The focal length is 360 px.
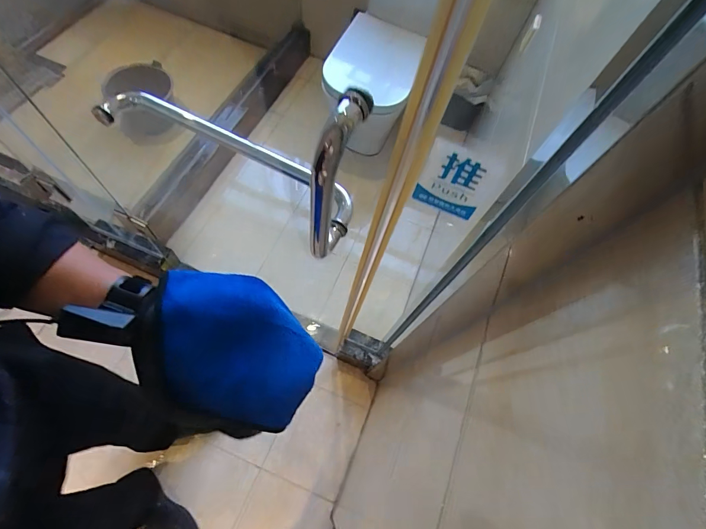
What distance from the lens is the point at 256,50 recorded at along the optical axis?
1.729 meters

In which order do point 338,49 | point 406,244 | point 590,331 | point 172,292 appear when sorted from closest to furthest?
point 172,292 < point 590,331 < point 338,49 < point 406,244

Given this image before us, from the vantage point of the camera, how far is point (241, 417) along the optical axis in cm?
40.8

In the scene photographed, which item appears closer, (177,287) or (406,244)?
(177,287)

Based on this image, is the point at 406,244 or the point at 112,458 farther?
the point at 406,244

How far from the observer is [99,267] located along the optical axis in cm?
39.6

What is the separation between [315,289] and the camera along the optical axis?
1.559 m

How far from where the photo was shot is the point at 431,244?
1.636 metres

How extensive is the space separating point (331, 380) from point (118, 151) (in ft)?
4.271

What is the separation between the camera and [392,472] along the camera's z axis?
1.131 meters

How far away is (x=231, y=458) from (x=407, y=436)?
565 mm

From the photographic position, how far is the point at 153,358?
1.240 ft

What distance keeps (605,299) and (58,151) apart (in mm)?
1633

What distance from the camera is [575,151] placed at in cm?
33.0

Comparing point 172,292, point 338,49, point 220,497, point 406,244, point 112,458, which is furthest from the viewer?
point 406,244

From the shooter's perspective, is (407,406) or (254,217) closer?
(407,406)

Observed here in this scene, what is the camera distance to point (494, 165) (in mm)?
1037

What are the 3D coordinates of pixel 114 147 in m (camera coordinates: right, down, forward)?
(-1.008, -0.493, 1.509)

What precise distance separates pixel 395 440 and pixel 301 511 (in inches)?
13.93

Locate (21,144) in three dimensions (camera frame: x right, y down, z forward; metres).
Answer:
(-0.842, -0.306, 0.909)

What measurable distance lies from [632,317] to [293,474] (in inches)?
40.74

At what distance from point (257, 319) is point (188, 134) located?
1296mm

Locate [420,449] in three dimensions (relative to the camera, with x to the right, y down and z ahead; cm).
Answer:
(21.6, 59.3, 114.7)
